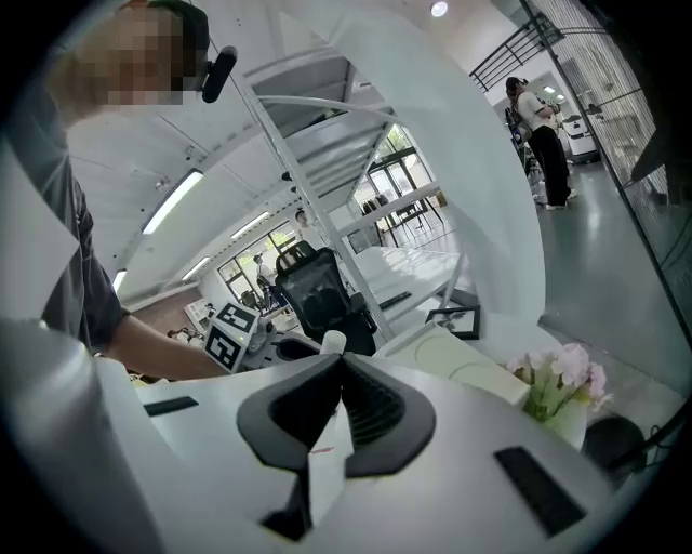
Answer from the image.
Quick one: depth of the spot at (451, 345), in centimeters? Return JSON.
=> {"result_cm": 26.8}
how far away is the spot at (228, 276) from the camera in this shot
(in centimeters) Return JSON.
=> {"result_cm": 413.2}
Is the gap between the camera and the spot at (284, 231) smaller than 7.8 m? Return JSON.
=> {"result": true}
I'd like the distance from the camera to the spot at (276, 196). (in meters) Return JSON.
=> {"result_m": 3.603}
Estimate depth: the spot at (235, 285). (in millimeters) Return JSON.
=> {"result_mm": 4179}
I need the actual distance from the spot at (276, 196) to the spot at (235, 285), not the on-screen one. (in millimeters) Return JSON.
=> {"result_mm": 2741}
